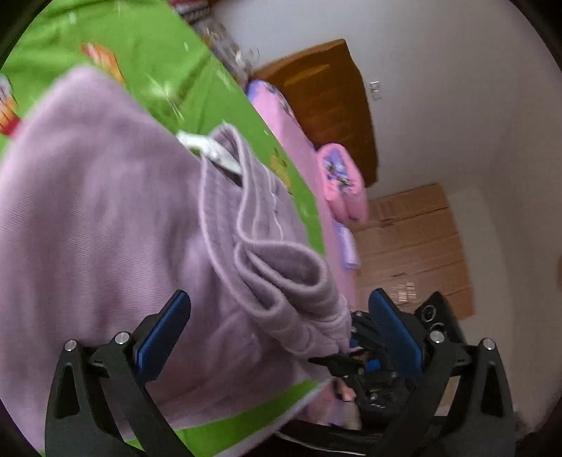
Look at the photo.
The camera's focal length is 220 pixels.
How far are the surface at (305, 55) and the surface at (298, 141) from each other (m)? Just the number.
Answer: 0.62
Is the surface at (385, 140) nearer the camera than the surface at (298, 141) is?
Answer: no
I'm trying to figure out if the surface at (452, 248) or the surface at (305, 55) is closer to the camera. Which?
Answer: surface at (305, 55)
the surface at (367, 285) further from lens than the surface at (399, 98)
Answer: yes
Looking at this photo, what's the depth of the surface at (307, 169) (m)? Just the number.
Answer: 1.23
